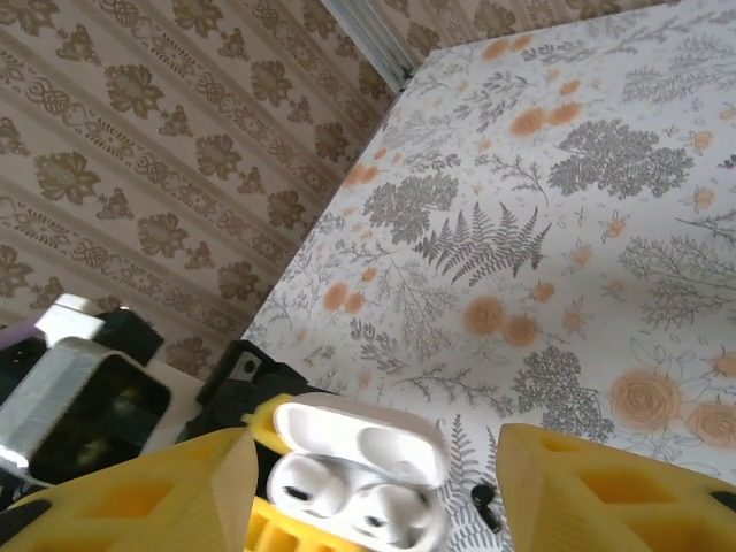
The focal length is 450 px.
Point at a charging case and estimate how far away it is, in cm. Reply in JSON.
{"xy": [369, 445], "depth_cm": 13.9}
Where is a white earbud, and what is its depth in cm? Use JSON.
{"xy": [305, 485], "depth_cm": 13.8}
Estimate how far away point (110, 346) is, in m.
0.157
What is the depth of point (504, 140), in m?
0.514
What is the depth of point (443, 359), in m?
0.418
